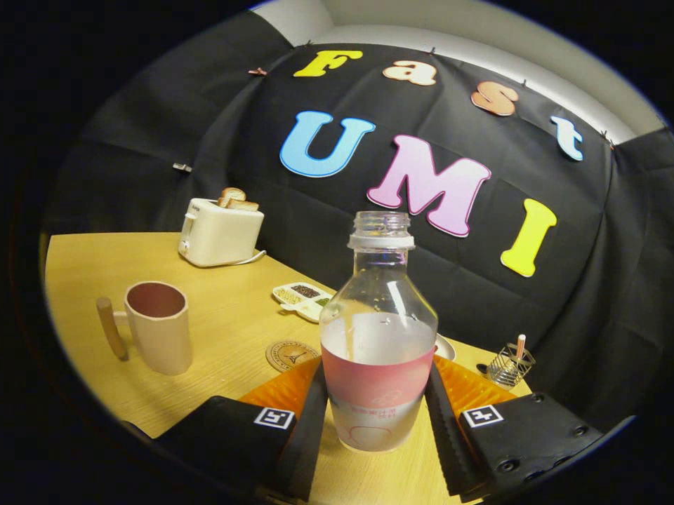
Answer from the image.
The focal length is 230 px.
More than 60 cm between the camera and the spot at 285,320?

No.

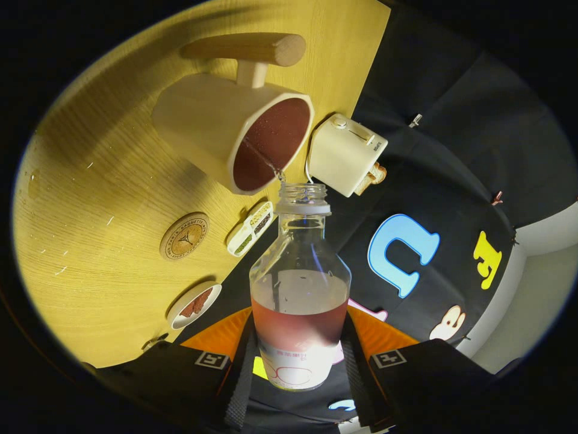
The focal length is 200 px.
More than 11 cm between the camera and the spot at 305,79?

Yes.

